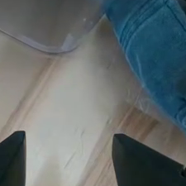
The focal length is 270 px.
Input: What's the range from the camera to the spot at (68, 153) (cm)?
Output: 19.5 cm
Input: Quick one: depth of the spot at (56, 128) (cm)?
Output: 19.9 cm
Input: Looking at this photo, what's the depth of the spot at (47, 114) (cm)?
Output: 20.0 cm
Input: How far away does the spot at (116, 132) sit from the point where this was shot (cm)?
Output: 21.8 cm
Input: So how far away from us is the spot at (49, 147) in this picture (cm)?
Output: 19.1 cm
